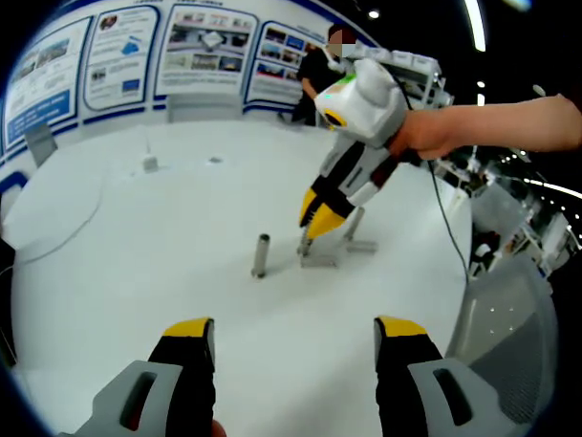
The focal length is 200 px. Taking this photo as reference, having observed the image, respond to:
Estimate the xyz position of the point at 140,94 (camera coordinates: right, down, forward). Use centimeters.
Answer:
(-139.7, -117.3, 121.9)

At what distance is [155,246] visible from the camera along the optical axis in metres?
0.219

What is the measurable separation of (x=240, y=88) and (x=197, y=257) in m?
2.243

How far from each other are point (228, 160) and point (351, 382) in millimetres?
510

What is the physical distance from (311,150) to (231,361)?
0.728 metres

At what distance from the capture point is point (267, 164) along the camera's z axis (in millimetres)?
513

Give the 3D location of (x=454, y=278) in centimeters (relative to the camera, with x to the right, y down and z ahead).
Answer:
(32.9, 11.7, 29.5)

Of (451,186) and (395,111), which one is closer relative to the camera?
(395,111)

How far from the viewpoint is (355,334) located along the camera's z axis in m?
0.185

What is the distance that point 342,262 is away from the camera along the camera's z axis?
276mm

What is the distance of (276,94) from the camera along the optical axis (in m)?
2.146

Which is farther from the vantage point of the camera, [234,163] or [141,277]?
[234,163]

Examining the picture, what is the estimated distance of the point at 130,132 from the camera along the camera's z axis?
1.976 feet

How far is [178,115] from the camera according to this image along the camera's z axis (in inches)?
31.29

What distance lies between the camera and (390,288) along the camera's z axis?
0.251 metres

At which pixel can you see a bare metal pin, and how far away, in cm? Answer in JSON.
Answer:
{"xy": [260, 256], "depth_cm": 20.5}

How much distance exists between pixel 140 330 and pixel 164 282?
2.52 inches
